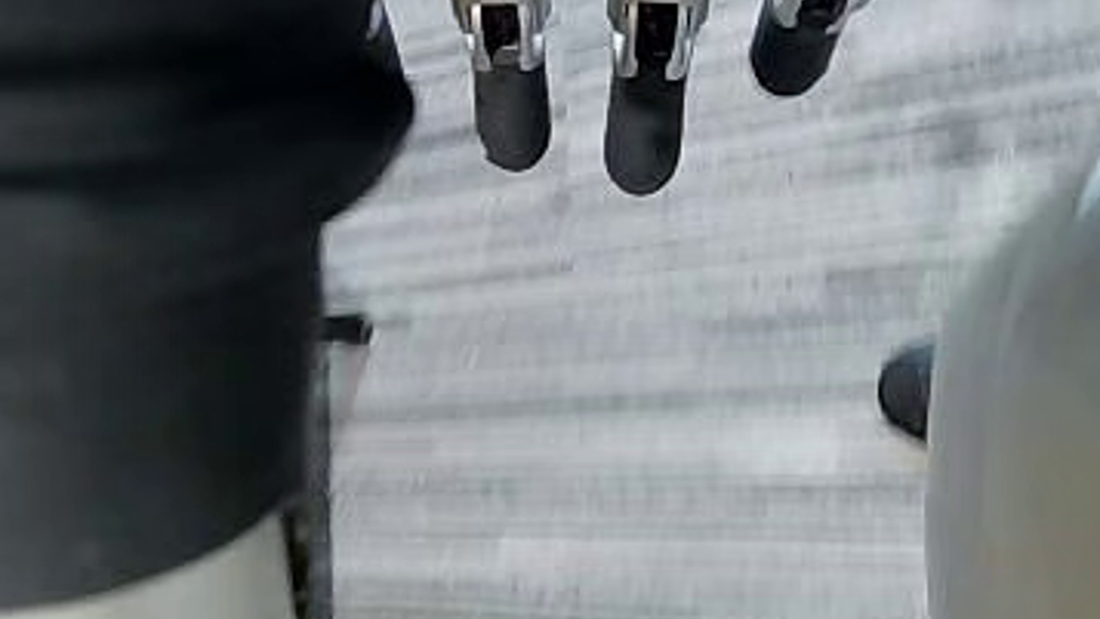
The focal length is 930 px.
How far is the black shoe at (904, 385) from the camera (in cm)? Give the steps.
Real size ≈ 5.0 cm
Endpoints: (901, 430), (908, 344)
Apparent size = √((908 - 901)² + (430 - 344)²) = 86 px
Distance from the camera = focal length × real size / apparent size = 930 × 5.0 / 86 = 54.1 cm
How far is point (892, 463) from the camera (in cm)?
54.1
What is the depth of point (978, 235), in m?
0.530
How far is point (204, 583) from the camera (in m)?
0.061
